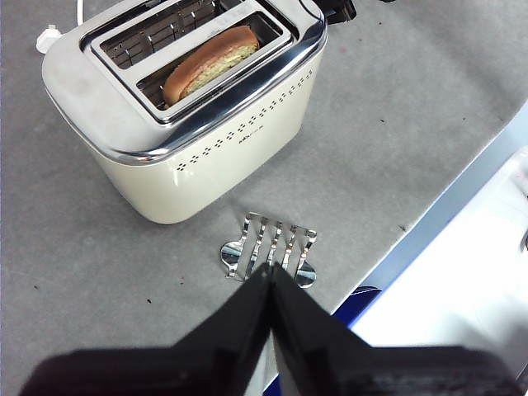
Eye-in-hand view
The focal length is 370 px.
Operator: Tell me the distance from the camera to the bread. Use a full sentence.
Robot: The bread lies at roughly 31.1 cm from the camera.
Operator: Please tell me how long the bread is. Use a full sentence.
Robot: The longest side of the bread is approximately 9.9 cm.
